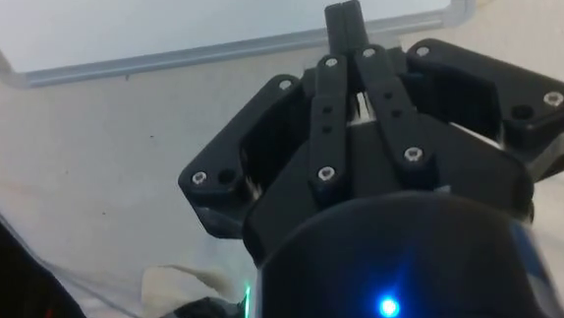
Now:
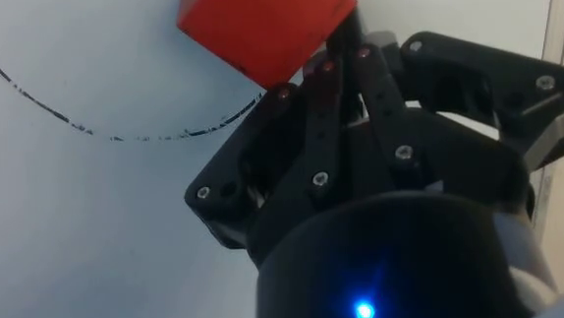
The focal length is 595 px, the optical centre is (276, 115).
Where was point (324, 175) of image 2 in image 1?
moved
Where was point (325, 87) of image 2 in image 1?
moved
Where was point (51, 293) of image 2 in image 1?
out of view
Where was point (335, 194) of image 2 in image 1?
moved
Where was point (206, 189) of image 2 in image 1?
moved
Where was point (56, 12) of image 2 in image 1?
out of view
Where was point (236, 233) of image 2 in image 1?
moved
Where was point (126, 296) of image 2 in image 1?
out of view
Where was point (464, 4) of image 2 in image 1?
out of view
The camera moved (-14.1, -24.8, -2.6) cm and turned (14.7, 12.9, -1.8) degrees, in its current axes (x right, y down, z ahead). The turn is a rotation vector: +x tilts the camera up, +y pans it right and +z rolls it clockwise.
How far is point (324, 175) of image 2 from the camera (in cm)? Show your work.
In image 1: it moved, so can't triangulate
Depth by eye ≈ 13.9 cm
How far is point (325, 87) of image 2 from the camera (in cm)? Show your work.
In image 1: it moved, so can't triangulate
Depth by eye ≈ 17.5 cm
